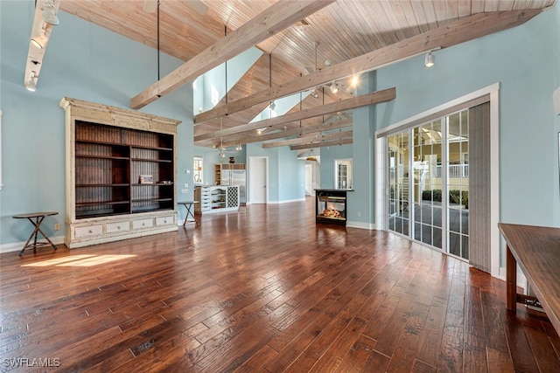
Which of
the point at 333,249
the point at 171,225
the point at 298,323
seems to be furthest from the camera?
the point at 171,225

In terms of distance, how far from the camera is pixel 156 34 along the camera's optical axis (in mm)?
5035

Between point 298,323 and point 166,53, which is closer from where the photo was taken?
point 298,323

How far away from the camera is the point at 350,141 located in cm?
952

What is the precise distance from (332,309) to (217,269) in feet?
5.24

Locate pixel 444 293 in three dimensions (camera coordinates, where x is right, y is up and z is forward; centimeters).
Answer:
(168, -109, 241)

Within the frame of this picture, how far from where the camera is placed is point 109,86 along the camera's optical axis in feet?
15.6

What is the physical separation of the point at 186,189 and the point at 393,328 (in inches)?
221

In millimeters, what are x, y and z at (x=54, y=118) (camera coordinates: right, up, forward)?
(-3953, 1198, 4137)

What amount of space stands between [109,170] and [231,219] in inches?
131

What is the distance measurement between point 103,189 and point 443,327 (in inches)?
227

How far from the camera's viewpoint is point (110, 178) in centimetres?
480

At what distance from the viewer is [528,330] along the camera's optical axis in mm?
1790

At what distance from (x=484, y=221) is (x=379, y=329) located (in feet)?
7.15

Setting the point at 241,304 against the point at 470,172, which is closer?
the point at 241,304

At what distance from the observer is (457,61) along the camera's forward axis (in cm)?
322

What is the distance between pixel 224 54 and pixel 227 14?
2005mm

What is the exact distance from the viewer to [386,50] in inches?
133

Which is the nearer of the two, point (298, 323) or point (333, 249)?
point (298, 323)

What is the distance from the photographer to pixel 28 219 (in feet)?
13.0

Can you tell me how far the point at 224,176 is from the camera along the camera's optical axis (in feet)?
38.2

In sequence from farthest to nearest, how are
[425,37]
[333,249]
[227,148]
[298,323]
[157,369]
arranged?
[227,148]
[333,249]
[425,37]
[298,323]
[157,369]

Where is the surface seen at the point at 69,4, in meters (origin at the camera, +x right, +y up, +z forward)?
(-3.67, 3.17, 4.11)
